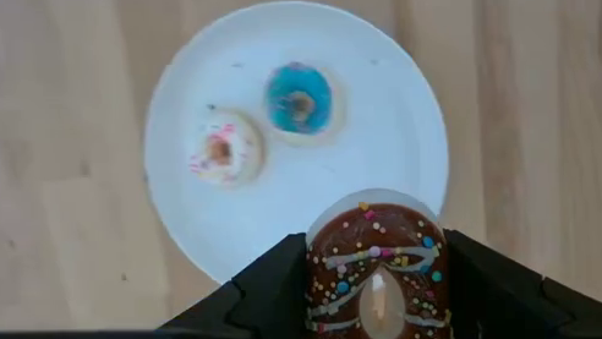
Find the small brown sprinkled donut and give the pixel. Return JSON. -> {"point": [377, 294]}
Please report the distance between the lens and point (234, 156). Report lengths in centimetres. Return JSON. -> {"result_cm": 25.8}
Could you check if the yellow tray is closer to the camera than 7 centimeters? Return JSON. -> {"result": null}
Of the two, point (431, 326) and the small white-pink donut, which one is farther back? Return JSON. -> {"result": "small white-pink donut"}
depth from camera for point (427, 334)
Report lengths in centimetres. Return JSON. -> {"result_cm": 8.7}
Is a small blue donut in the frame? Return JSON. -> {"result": true}
